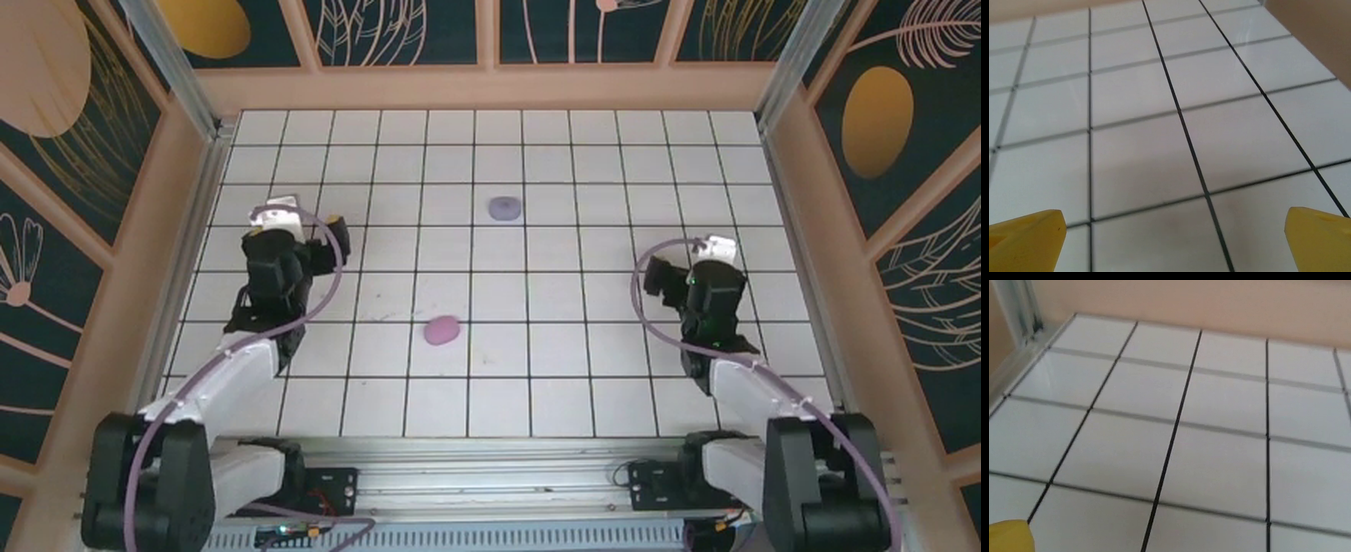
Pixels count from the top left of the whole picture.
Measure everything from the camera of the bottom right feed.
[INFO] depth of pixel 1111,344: 471 mm.
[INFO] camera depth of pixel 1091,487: 306 mm.
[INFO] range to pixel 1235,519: 283 mm.
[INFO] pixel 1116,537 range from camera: 272 mm.
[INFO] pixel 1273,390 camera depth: 406 mm.
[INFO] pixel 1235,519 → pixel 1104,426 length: 168 mm.
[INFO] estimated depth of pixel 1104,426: 360 mm.
